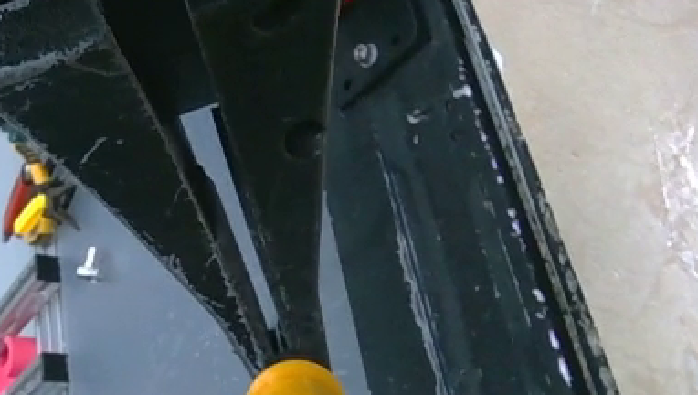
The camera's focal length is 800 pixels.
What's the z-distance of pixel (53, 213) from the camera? Around 0.811 m
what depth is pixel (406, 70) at Around 0.439 m
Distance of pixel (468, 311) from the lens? Around 0.380 m
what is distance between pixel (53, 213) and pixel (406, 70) Around 0.511 m
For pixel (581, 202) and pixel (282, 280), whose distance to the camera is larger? Pixel (581, 202)
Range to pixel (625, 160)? Around 0.333 m
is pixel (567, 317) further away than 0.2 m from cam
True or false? True
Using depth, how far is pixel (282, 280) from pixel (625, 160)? Around 0.210 m
